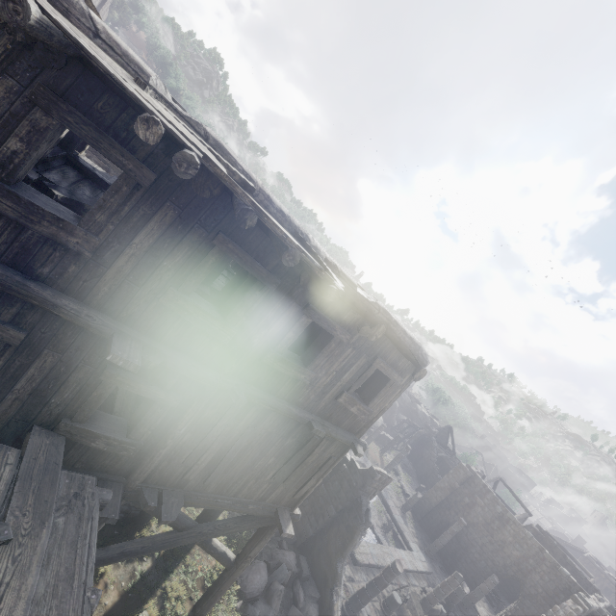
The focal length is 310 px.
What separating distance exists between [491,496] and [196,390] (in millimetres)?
30374

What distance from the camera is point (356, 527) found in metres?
12.6

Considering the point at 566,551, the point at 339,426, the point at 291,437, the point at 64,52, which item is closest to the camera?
the point at 64,52

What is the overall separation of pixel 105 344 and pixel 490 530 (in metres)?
32.0

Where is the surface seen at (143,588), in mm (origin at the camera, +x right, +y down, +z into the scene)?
(-4458, 7622, 8367)

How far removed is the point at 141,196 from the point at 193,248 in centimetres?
93

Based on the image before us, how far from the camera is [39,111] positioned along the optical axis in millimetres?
3312

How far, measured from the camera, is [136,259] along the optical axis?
4340 mm

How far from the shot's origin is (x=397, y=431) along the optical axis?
158 ft

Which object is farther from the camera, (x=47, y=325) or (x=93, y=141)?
(x=47, y=325)

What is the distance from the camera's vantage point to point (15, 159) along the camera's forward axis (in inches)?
133

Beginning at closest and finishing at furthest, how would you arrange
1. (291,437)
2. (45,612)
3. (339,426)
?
(45,612), (291,437), (339,426)

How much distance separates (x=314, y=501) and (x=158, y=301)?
13.3 m

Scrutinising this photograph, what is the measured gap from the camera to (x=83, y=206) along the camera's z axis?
7.21 m

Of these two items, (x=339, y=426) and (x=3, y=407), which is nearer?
(x=3, y=407)

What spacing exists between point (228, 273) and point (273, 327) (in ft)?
27.1

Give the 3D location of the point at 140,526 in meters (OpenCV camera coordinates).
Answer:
(-5.04, 6.54, 9.23)

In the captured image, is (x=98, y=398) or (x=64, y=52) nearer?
(x=64, y=52)

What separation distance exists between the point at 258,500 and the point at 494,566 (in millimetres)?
26658

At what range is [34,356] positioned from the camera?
4.33m

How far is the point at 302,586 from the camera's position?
1216 centimetres

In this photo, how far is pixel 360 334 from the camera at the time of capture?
6.49 metres

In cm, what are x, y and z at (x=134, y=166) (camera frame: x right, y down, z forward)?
(-215, -176, 381)
